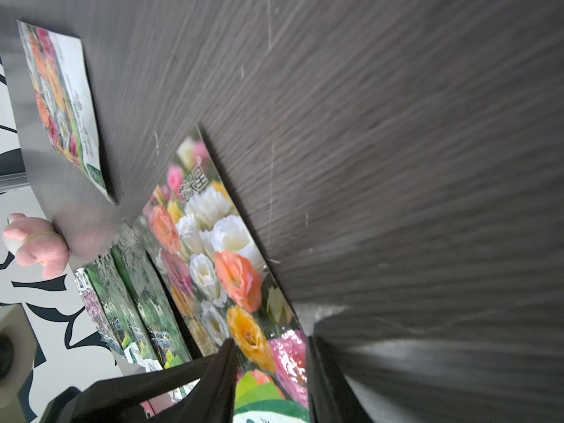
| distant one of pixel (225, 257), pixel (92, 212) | pixel (92, 212) |
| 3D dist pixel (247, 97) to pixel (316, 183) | 3.4 centimetres |
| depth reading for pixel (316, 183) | 7.0 centimetres |
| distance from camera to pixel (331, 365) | 7.6 centimetres |
